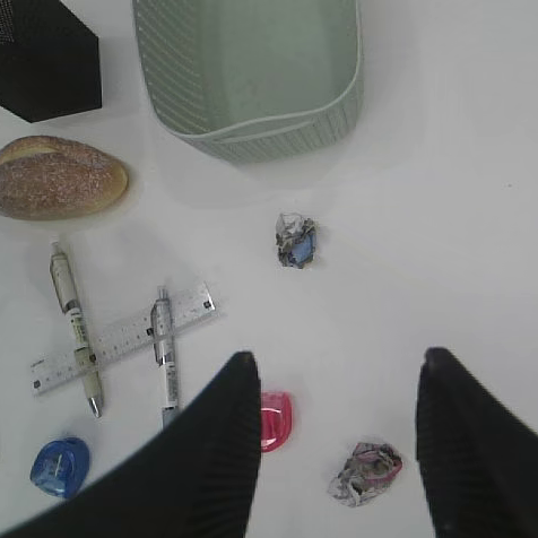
From the image, estimate how long the paper wad at (364, 471) really is. I need it in inches. Just the number. Answer: 2.0
What would you say the width of the paper wad at (364, 471) is? I need it in inches. Just the number. Answer: 1.3
how far away is the pink sharpener at (275, 419) from the paper wad at (364, 471)
I need it in inches. Just the number. Answer: 2.9
